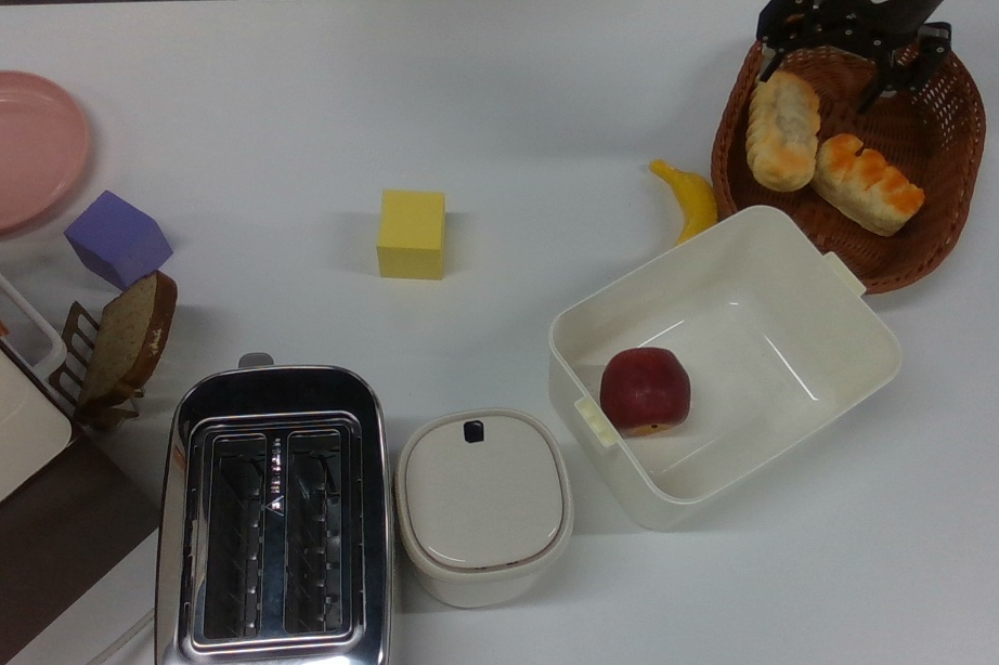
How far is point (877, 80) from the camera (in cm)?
85.0
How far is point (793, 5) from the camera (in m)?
0.79
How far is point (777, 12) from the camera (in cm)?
79.8
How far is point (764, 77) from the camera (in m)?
0.86
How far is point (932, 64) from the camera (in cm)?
80.4
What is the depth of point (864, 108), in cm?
86.7
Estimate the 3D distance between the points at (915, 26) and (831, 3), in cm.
6.7
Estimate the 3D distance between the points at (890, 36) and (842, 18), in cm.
4.3
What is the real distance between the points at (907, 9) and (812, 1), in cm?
8.0
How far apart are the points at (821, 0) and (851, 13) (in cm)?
2.6
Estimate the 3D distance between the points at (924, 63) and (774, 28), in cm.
12.7
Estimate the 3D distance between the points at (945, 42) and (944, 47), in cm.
0.4
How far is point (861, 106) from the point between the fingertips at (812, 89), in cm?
4.6
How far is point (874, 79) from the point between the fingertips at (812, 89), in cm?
5.3
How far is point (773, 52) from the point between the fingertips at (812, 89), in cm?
6.2
